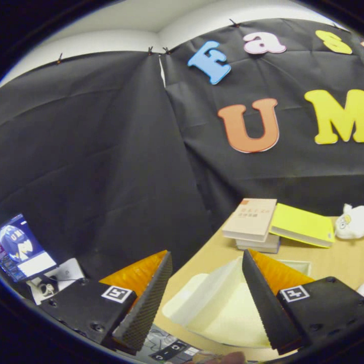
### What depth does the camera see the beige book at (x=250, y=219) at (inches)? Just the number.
22.1

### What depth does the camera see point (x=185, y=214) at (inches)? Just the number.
41.8

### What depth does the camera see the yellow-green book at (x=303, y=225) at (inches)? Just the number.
17.6

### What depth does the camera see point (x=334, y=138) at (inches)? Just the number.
18.9

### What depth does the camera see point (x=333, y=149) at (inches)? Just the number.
19.9

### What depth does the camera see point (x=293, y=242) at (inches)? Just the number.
19.3

